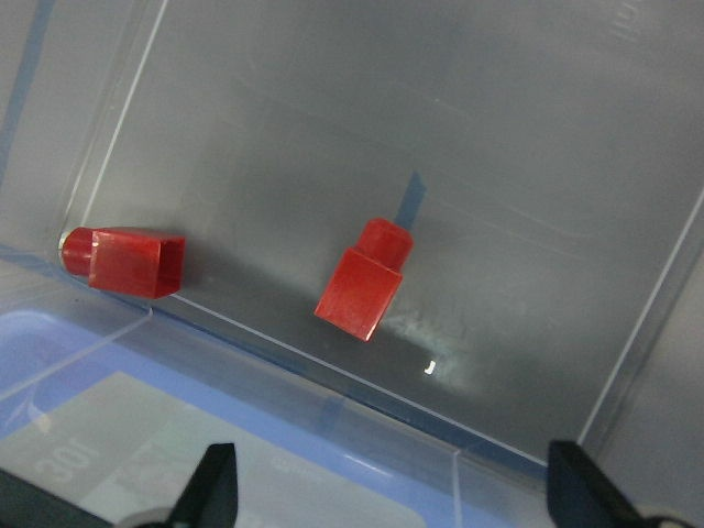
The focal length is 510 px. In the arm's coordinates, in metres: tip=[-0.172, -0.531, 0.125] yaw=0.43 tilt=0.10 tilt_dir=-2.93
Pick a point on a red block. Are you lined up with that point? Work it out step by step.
Red block: pixel (130, 261)
Where the gripper would land: (399, 349)
Offset right in the picture ≈ -0.136 m
Offset up in the picture ≈ 0.054 m
Picture right, in the arm's axes = (cos(yaw), sin(yaw)) = (cos(0.43), sin(0.43)) = (0.909, 0.417)
Picture up, in the arm's axes = (-sin(yaw), cos(yaw)) = (-0.417, 0.909)
Move = offset right × picture right + offset up × picture up = -0.136 × (0.909, 0.417) + 0.054 × (-0.417, 0.909) = (-0.146, -0.008) m
New position = tip + move = (-0.172, -0.531) + (-0.146, -0.008) = (-0.318, -0.539) m
Length of the move = √((-0.146)² + (-0.008)²) = 0.146 m
Lined up (within 0.02 m)? 0.146 ≥ 0.02, so no
